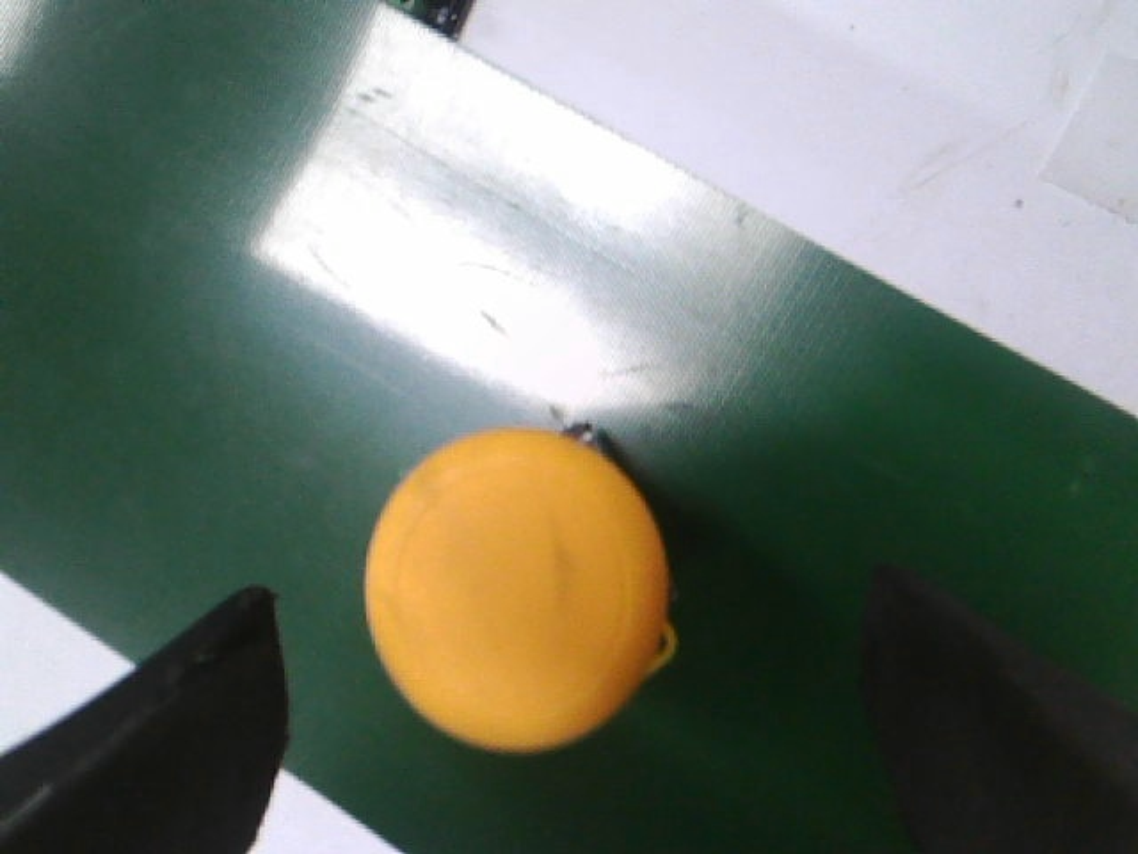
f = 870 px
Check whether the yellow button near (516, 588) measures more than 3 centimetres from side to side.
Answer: yes
